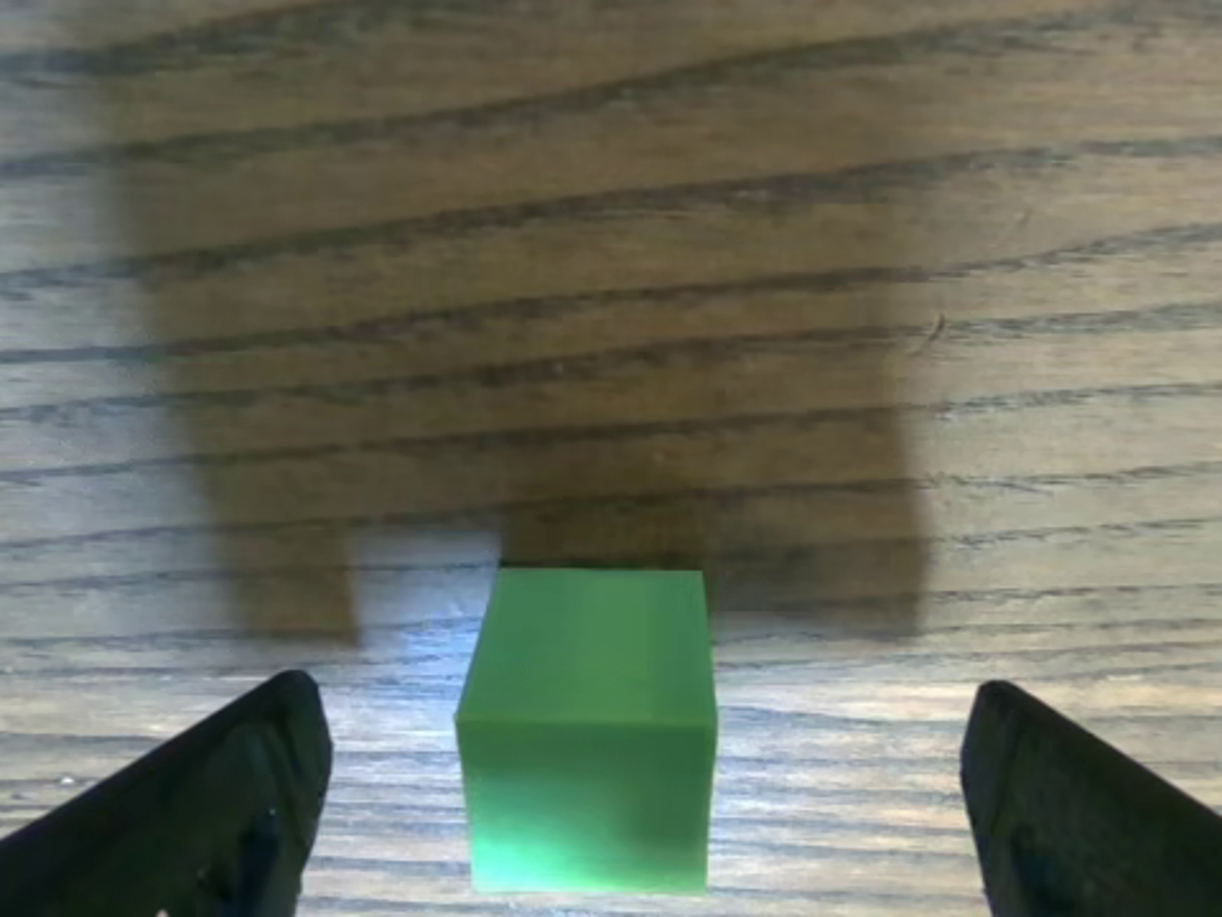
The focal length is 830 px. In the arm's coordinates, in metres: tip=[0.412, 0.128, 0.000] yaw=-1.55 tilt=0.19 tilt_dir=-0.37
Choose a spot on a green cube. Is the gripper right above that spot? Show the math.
Green cube: at (589, 727)
Spot straight below the gripper: (648, 714)
Gap right in the picture ≈ -0.006 m
Gap up in the picture ≈ 0.009 m
Picture right, in the arm's axes = (cos(yaw), sin(yaw)) = (cos(-1.55), sin(-1.55)) = (0.021, -1.000)
Picture up, in the arm's axes = (-sin(yaw), cos(yaw)) = (1.000, 0.021)
Move = gap right × picture right + gap up × picture up = -0.006 × (0.021, -1.000) + 0.009 × (1.000, 0.021) = (0.009, 0.006) m
Target = tip + move = (0.412, 0.128) + (0.009, 0.006) = (0.421, 0.134) m
Length of the move = √(0.009² + 0.006²) = 0.011 m
Lined up (within 0.02 m)? 0.011 < 0.02, so yes
